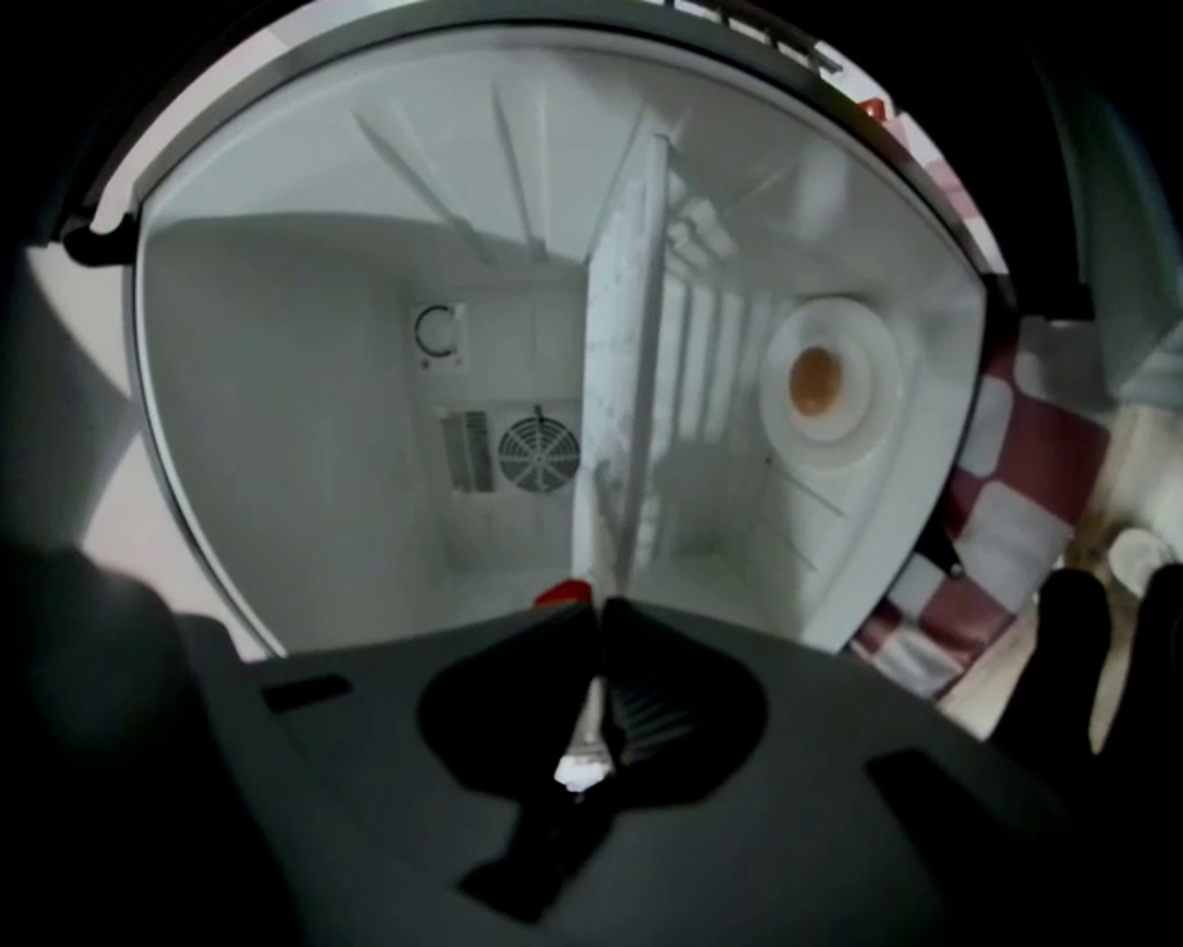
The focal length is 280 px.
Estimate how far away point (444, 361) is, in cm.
22.7
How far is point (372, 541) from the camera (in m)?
0.186
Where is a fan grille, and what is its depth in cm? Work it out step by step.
Location: (540, 448)
Endpoints: (510, 426), (566, 483)
Size in pixels = sqrt((566 - 510)**2 + (483 - 426)**2) = 80 px
Physical size ~ 7.9 cm
Depth = focal length * physical size / size in pixels = 280 * 7.9 / 80 = 27.6 cm
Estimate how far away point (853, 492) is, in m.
0.179
